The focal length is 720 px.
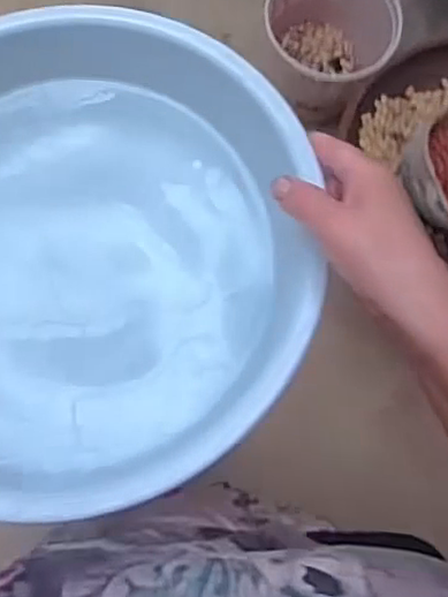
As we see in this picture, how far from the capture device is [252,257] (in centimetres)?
50.6

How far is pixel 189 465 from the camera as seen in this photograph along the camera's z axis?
16.11 inches

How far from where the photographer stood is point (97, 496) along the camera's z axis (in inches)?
16.00

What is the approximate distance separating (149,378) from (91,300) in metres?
0.07

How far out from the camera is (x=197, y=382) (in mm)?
486

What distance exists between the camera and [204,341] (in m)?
0.49

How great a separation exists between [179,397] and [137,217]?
13.2 cm

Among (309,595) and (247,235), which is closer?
(309,595)

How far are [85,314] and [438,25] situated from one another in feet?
4.42

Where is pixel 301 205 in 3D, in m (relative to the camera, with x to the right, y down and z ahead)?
(0.044, -0.054, 0.408)

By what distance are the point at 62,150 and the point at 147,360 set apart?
0.17 m

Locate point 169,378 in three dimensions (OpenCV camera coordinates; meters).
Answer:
(-0.036, 0.050, 0.489)

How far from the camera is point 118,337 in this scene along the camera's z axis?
50.1 cm

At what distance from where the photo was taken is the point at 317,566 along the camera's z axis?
0.33 m

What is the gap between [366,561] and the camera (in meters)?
0.33

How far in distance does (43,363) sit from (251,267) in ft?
0.51

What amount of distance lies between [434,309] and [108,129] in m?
0.29

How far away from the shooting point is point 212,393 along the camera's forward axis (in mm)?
481

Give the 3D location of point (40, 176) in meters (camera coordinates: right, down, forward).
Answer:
(-0.137, -0.091, 0.523)
